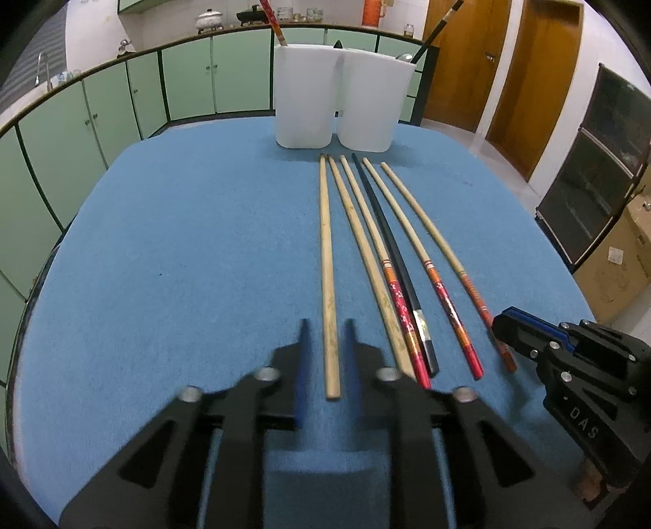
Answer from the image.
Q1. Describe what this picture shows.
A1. A wrist-camera view of black gripper jaws over a blue surface with several chopsticks laid out in front of a white two-cup holder, with green kitchen cabinets behind and another robot gripper at the right.

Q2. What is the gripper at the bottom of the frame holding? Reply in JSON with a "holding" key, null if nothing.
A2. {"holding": null}

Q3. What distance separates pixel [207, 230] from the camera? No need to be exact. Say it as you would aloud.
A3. Seventeen centimetres.

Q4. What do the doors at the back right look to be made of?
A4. Brown wood

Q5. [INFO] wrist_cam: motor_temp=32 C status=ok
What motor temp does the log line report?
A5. The log reports a motor temp of 32 C.

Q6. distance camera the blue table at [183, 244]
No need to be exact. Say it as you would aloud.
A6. Sixteen centimetres.

